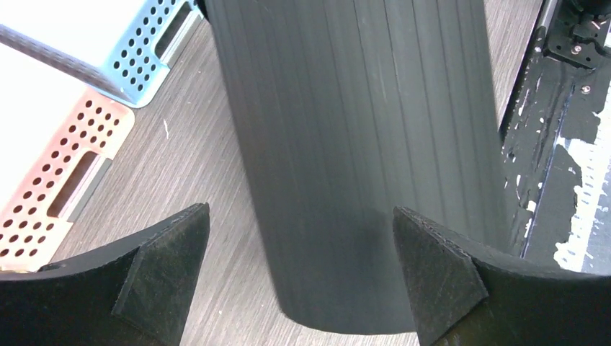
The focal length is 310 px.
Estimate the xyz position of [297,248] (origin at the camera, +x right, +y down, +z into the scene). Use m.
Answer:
(-0.005, 0.045, 0.190)

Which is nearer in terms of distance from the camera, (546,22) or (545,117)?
(545,117)

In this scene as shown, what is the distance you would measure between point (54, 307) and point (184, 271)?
6.3 cm

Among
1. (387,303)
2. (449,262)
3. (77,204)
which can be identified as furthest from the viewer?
(77,204)

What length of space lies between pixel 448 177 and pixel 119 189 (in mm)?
347

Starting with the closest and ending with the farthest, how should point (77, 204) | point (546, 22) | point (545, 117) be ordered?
point (77, 204) < point (545, 117) < point (546, 22)

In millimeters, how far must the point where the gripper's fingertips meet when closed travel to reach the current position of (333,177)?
35

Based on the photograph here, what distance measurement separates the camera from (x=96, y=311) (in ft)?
0.226

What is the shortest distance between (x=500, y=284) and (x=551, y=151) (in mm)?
416

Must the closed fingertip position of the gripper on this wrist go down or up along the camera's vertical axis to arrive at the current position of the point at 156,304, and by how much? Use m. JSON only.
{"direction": "down", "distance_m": 0.023}

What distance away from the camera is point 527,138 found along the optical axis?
1.274ft

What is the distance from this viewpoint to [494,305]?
7.0 centimetres

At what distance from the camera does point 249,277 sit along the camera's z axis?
0.342m

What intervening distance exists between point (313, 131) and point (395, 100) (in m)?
0.047

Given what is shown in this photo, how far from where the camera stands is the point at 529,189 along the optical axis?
37.3 centimetres

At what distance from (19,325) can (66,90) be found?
1.042 ft

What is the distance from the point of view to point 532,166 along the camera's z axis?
38.0 cm

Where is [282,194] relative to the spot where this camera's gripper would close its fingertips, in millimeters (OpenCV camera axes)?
(-11, -6, 42)

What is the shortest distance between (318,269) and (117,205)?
280mm

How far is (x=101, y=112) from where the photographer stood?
331 millimetres

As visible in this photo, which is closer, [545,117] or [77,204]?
[77,204]

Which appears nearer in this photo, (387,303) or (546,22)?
(387,303)

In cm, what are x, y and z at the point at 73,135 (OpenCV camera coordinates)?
(-23.3, -4.0, 31.0)

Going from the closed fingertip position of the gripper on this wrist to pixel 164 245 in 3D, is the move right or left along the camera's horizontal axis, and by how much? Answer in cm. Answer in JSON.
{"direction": "left", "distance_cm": 4.4}

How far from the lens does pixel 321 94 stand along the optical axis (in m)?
0.167

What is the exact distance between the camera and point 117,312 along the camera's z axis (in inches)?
3.03

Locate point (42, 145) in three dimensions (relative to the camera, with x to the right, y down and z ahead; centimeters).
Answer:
(-24.4, -2.8, 28.6)
